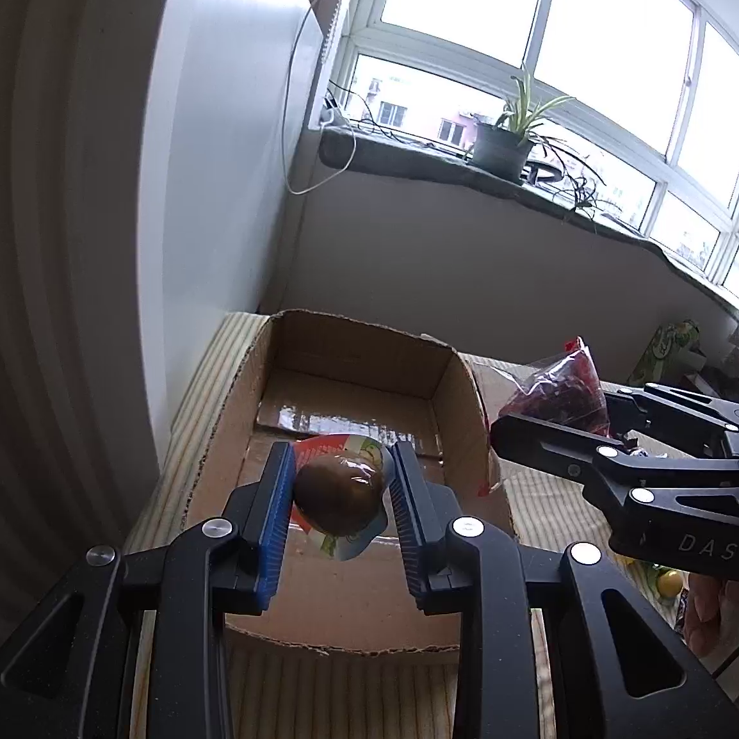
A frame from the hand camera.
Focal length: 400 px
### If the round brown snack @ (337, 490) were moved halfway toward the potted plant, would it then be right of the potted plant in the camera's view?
No

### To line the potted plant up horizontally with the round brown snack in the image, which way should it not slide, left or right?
Right

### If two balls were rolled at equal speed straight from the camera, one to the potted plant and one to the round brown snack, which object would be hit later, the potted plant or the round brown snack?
The potted plant

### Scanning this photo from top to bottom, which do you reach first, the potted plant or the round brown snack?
The potted plant

